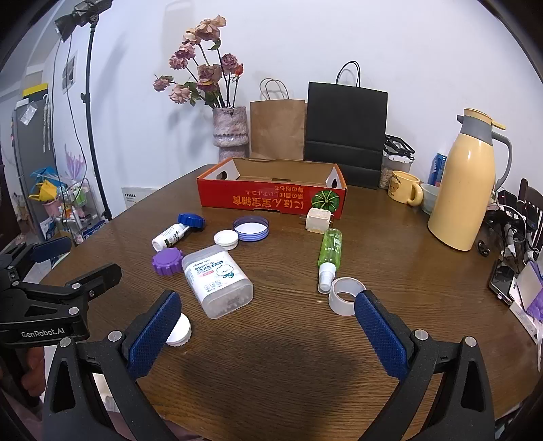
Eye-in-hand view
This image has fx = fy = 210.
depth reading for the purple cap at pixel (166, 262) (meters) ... 0.28
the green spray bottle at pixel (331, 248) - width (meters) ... 0.03
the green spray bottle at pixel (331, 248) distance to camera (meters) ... 0.29
